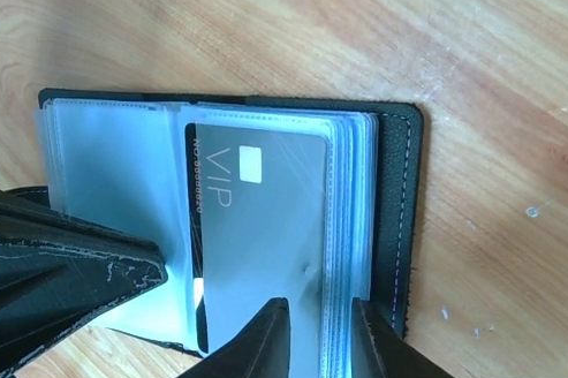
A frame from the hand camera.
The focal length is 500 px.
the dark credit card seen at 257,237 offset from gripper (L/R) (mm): 14 left
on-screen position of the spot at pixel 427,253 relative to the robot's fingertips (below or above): above
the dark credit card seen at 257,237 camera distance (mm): 159
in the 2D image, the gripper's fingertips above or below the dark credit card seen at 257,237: below
